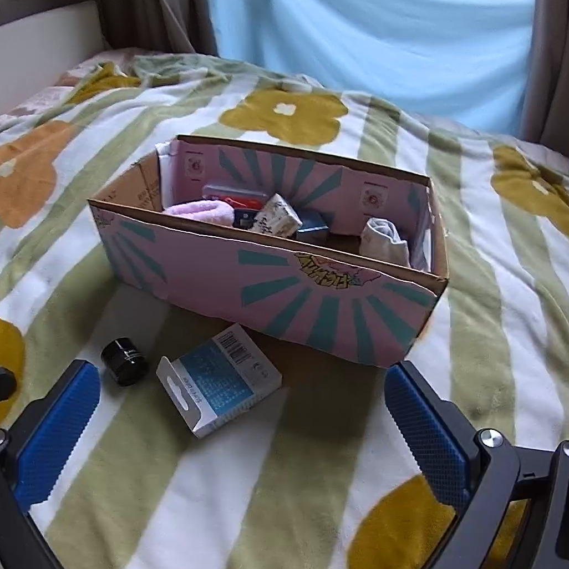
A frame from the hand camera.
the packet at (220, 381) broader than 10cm no
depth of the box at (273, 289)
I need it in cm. 26.8cm
